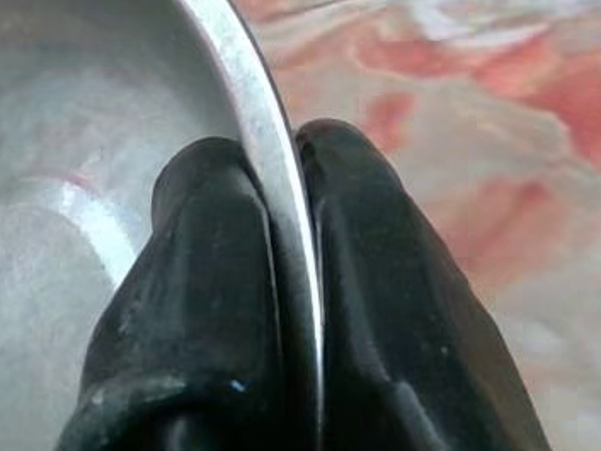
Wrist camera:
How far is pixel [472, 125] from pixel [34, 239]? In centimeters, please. 14.2 cm.
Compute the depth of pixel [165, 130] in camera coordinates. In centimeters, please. 12.5 cm.
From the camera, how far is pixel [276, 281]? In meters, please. 0.069 m.
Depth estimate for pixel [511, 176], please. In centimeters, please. 20.3 cm.
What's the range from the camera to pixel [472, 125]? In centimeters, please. 22.5 cm.
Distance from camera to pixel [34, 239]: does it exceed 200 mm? No.
